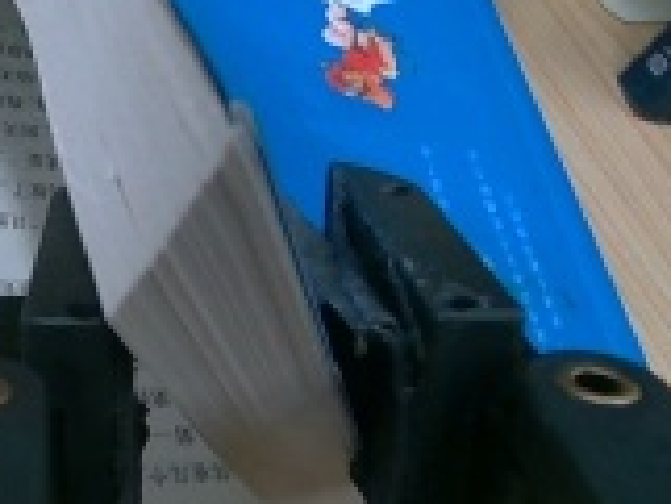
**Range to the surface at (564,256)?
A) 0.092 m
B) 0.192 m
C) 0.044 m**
B

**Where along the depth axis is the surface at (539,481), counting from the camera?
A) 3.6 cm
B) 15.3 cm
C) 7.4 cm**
C

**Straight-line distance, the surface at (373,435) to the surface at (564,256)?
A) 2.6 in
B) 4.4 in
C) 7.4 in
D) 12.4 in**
B

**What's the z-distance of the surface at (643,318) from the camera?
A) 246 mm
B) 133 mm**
A

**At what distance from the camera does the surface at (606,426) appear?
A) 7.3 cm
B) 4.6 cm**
A

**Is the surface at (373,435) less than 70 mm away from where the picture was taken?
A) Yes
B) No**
B

